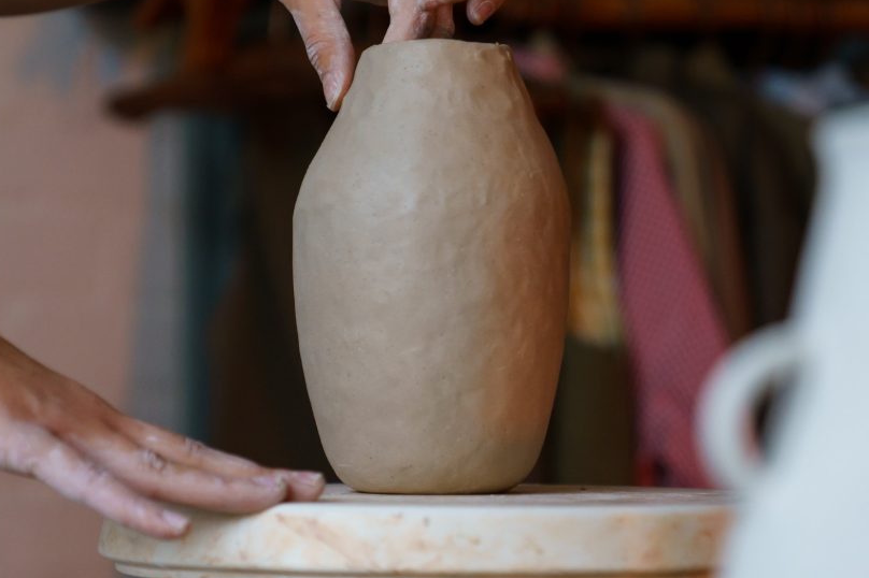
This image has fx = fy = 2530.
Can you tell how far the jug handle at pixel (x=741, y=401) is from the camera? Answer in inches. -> 28.5 inches
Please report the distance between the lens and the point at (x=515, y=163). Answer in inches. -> 42.9 inches
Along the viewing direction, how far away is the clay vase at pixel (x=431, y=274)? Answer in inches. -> 42.2 inches
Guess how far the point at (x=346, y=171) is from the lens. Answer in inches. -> 43.0 inches
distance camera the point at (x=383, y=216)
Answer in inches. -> 42.4 inches
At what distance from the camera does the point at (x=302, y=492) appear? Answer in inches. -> 40.0 inches
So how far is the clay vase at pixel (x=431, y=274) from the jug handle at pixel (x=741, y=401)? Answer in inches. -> 14.0 inches
